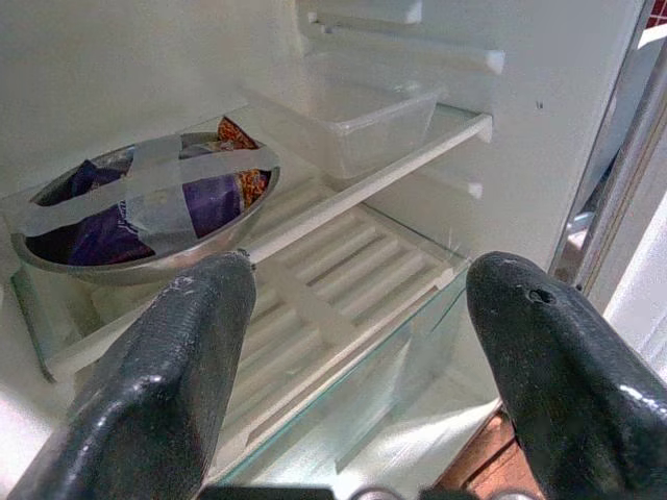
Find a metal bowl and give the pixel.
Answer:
(156, 268)

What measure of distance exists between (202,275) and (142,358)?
23 millimetres

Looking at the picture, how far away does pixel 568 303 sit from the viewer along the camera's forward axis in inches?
2.71

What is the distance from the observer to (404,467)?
21.00 inches

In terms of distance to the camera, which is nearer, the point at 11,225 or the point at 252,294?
the point at 252,294

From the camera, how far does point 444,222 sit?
497 mm

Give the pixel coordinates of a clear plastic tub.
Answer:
(365, 125)

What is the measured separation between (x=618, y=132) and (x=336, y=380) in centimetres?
30.9

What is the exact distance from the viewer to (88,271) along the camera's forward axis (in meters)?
0.218

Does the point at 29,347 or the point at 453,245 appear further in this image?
the point at 453,245

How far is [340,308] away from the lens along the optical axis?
42.4 cm

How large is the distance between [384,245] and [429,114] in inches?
7.73

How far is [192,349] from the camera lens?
2.50 inches

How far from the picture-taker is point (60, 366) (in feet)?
0.663

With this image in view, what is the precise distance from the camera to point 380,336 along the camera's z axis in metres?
0.411

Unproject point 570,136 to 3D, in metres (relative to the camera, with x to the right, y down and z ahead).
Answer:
(0.193, -0.091, 0.345)

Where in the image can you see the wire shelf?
[344,282]

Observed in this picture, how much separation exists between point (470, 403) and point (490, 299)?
0.566 meters

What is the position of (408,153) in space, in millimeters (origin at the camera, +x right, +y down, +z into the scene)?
(57, -74, 335)

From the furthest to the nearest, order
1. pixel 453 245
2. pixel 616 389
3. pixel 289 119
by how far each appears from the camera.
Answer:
pixel 453 245 → pixel 289 119 → pixel 616 389
